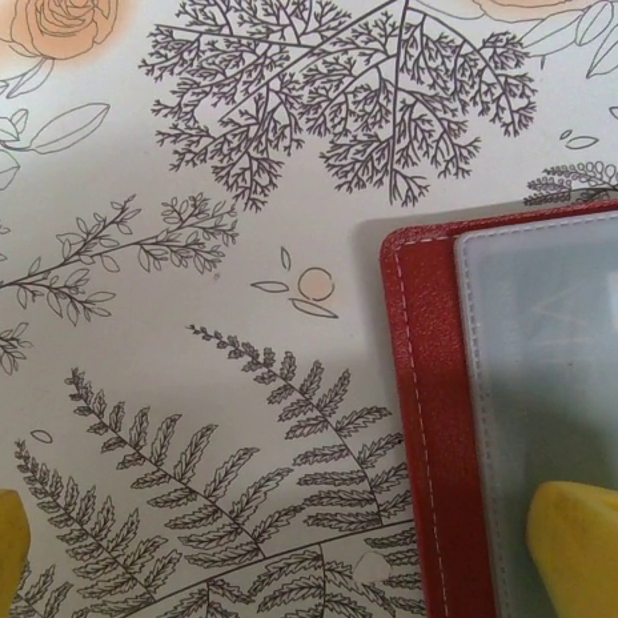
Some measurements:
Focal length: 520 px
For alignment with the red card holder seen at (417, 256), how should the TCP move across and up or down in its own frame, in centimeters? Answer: right 2.6, then up 3.9
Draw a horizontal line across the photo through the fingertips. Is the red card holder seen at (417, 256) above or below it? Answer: above
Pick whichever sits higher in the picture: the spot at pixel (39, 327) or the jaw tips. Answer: the spot at pixel (39, 327)
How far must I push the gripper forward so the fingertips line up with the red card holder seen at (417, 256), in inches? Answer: 1.0
